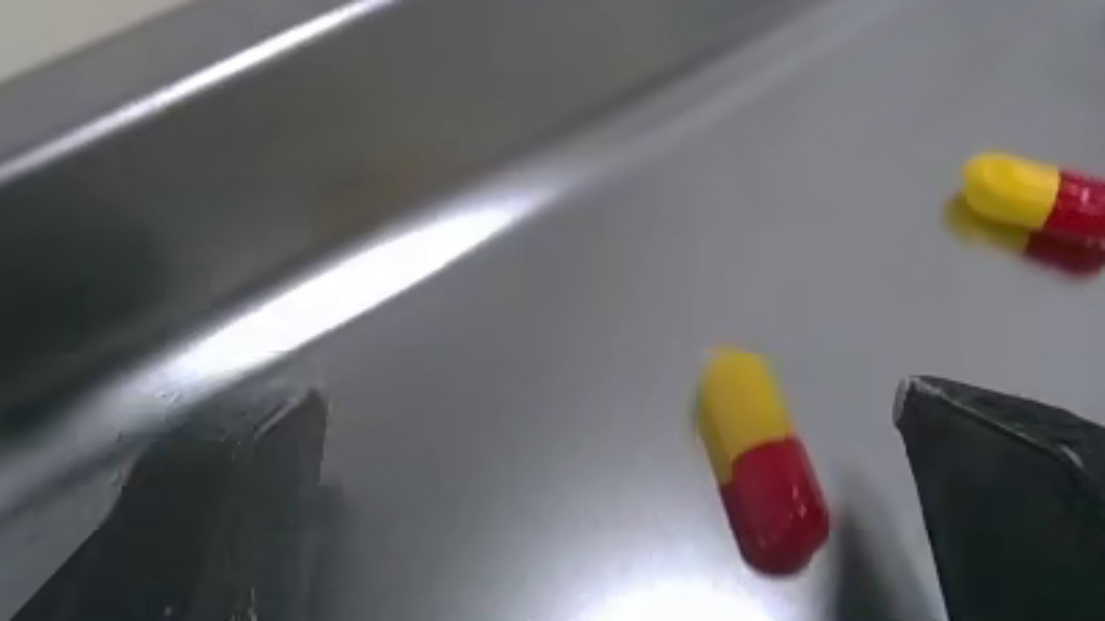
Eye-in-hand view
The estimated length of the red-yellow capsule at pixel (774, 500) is 2.3 cm.
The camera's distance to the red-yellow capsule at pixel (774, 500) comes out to 10.3 cm.
